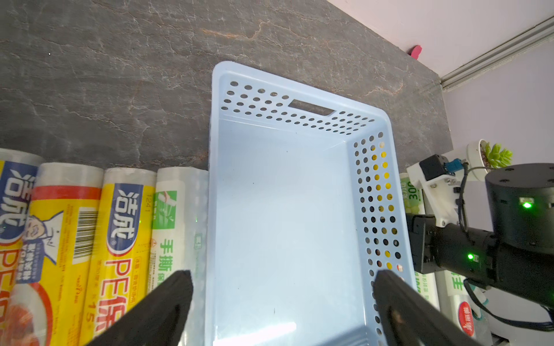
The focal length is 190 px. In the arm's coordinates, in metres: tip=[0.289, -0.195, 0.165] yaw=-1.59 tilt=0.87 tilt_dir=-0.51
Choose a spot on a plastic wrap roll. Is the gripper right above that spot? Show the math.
Plastic wrap roll: pixel (118, 273)
Where the gripper would land: (215, 250)
Error right in the image ≈ -0.081 m
Error up in the image ≈ -0.009 m
Image right, in the arm's axes = (cos(yaw), sin(yaw)) = (cos(-1.59), sin(-1.59)) = (-0.019, -1.000)
Image up, in the arm's axes = (-sin(yaw), cos(yaw)) = (1.000, -0.019)
Move = error right · image right + error up · image up = -0.081 · (-0.019, -1.000) + (-0.009) · (1.000, -0.019) = (-0.007, 0.081) m
Target = tip + move = (0.289, -0.195) + (-0.007, 0.081) = (0.282, -0.114) m
Distance to move = √((-0.007)² + 0.081²) = 0.081 m
Lined up (within 0.02 m)? 0.081 ≥ 0.02, so no
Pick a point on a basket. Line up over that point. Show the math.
Basket: pixel (306, 220)
Where the gripper would land: (215, 250)
Error right in the image ≈ 0.125 m
Error up in the image ≈ 0.032 m
Image right, in the arm's axes = (cos(yaw), sin(yaw)) = (cos(-1.59), sin(-1.59)) = (-0.019, -1.000)
Image up, in the arm's axes = (-sin(yaw), cos(yaw)) = (1.000, -0.019)
Move = error right · image right + error up · image up = 0.125 · (-0.019, -1.000) + 0.032 · (1.000, -0.019) = (0.030, -0.126) m
Target = tip + move = (0.289, -0.195) + (0.030, -0.126) = (0.319, -0.321) m
Distance to move = √(0.030² + (-0.126)²) = 0.130 m
Lined up before moving (within 0.02 m)? 0.130 ≥ 0.02, so no
